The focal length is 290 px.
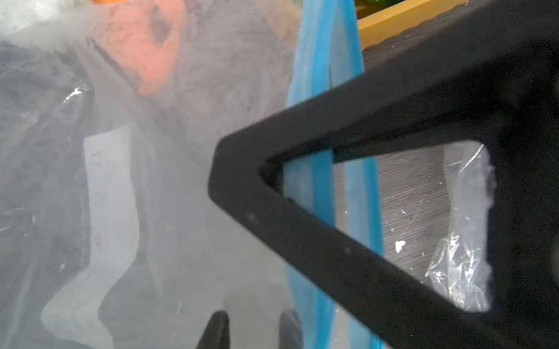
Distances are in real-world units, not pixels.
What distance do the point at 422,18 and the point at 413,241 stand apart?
19.6cm

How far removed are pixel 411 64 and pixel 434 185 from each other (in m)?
0.253

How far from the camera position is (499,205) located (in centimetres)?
5.2

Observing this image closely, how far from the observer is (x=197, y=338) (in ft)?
0.677

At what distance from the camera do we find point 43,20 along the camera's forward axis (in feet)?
0.522

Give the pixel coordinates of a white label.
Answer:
[102,236]

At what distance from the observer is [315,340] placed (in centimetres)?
7.0

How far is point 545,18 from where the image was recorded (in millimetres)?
38

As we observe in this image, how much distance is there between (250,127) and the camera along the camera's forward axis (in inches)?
2.47

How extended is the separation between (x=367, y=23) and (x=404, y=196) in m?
0.137

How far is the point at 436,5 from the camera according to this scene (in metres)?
0.275

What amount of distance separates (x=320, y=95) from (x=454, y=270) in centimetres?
24.6

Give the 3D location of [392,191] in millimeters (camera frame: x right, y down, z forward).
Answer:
(96, 13, 267)

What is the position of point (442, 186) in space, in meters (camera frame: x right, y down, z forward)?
(0.140, 0.009, 0.274)

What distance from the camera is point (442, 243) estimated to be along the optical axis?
258mm
